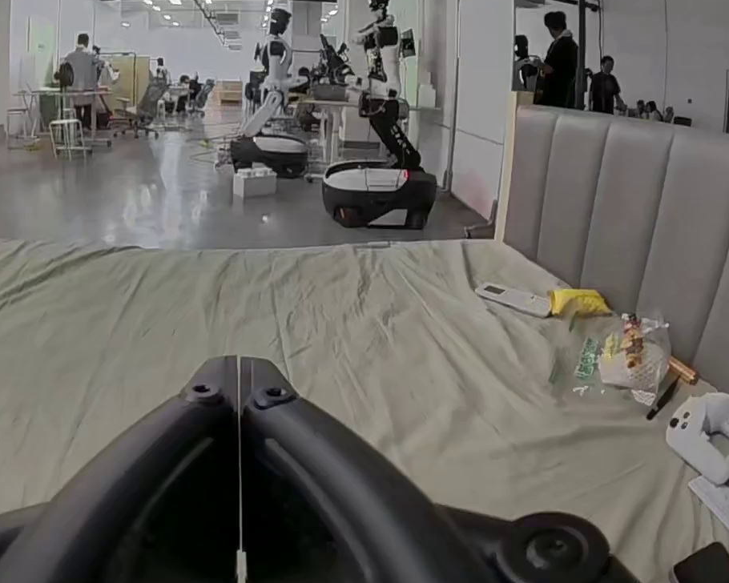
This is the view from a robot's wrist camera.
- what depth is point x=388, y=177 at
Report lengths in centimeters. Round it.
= 270
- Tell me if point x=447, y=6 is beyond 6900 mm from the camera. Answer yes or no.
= No.
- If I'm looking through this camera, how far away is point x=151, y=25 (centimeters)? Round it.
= 568
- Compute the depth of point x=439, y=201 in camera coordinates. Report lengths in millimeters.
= 3507
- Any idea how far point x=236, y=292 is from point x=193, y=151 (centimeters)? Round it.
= 478
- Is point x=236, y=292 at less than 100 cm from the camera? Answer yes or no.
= Yes.
